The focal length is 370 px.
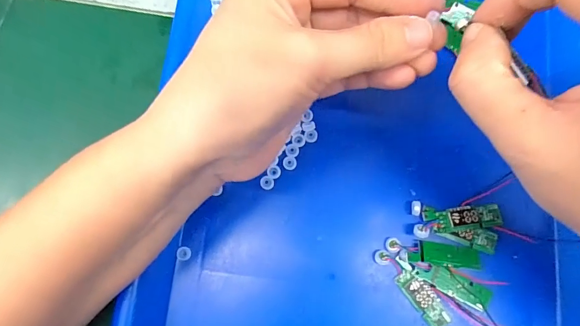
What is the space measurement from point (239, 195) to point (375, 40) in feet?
0.405

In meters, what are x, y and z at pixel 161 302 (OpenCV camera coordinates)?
(-0.069, 0.076, 0.202)

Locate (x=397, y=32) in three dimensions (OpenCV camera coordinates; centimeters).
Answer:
(4.2, -5.1, 14.5)

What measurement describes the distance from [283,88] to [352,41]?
0.107 feet

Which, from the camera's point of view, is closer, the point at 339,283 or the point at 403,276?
the point at 403,276

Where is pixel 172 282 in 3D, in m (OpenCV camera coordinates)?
(-0.066, 0.067, 0.208)

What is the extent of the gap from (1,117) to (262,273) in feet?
0.681

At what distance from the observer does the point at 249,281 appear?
0.225 metres

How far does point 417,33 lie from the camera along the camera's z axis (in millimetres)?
147

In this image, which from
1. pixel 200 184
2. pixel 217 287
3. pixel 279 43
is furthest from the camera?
pixel 217 287

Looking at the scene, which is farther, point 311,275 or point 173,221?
point 311,275

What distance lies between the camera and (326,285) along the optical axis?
23.2 centimetres

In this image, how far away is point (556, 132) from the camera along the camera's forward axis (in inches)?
4.72

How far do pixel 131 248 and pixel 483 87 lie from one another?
149mm

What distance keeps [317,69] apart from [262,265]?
5.43 inches

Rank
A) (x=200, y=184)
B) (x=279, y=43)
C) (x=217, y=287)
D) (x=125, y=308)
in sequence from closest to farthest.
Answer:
(x=279, y=43), (x=200, y=184), (x=125, y=308), (x=217, y=287)

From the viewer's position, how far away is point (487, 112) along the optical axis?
0.131 metres

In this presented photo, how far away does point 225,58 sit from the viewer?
0.131m

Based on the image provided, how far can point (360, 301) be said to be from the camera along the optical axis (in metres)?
0.229

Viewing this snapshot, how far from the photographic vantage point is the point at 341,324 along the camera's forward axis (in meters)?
0.227

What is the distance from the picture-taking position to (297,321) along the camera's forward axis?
22.6 cm

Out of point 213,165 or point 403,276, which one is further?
point 403,276
